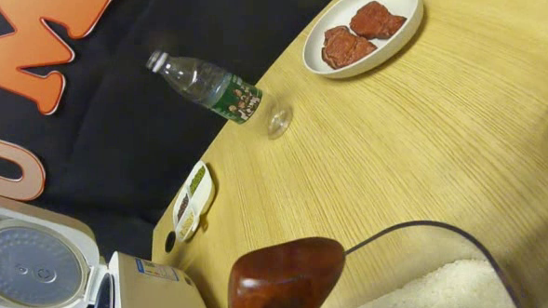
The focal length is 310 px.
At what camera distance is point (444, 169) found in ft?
0.73

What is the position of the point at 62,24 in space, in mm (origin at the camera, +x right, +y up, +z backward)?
(-416, 317, -429)

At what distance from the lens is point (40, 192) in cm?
64.6

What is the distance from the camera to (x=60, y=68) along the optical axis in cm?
48.6

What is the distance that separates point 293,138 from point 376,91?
14.6 cm

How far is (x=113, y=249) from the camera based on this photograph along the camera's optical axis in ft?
2.40

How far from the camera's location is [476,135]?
209 millimetres

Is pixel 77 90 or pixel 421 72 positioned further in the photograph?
pixel 77 90

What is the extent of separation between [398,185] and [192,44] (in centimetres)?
49.8

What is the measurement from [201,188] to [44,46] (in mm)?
499

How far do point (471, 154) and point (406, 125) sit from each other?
8.3 centimetres

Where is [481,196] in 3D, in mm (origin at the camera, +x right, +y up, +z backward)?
(160, -31, -186)

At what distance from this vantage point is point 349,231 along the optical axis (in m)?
0.28

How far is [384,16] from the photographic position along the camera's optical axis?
350 millimetres

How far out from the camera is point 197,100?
15.19 inches

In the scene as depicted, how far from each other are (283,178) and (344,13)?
0.33 metres

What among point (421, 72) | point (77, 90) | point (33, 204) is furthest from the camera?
point (33, 204)

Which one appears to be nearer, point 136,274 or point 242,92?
point 136,274

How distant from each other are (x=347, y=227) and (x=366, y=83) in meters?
0.20

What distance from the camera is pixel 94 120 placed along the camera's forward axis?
592 mm

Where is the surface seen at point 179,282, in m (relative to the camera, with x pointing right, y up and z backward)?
(-0.131, -0.196, -0.355)

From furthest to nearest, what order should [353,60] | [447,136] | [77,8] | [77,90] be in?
[77,90] > [77,8] > [353,60] > [447,136]

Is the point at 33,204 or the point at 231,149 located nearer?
the point at 231,149
